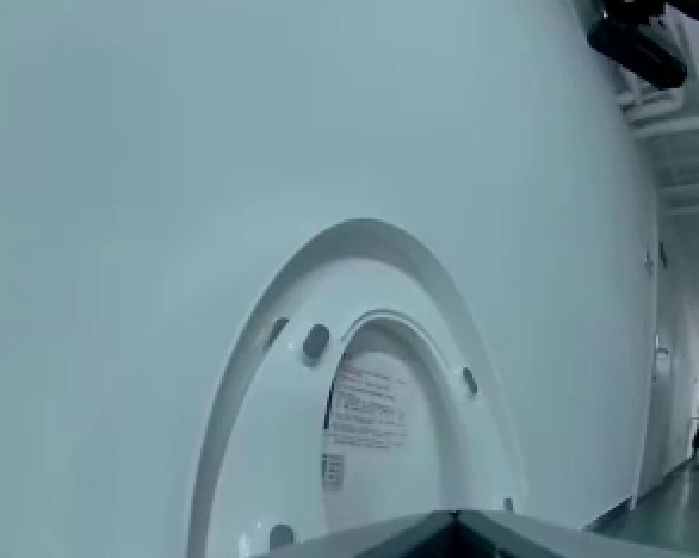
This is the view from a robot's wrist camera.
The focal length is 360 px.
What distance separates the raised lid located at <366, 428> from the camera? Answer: Estimated at 15.4 in.
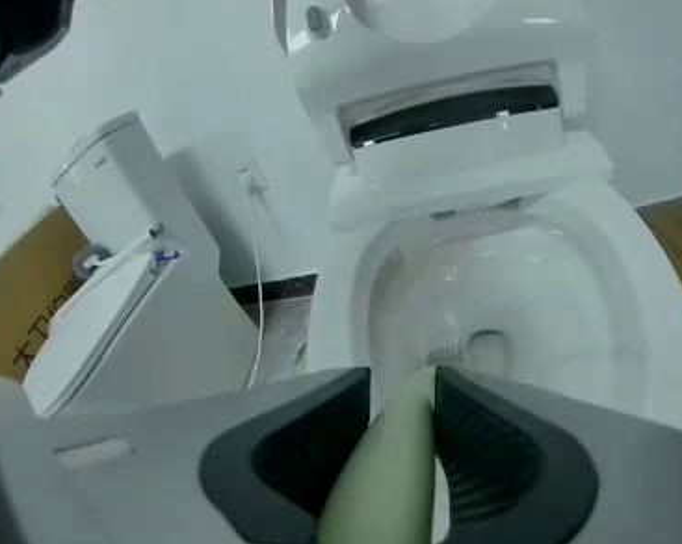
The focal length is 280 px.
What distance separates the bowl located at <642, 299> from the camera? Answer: Estimated at 6.2 in.
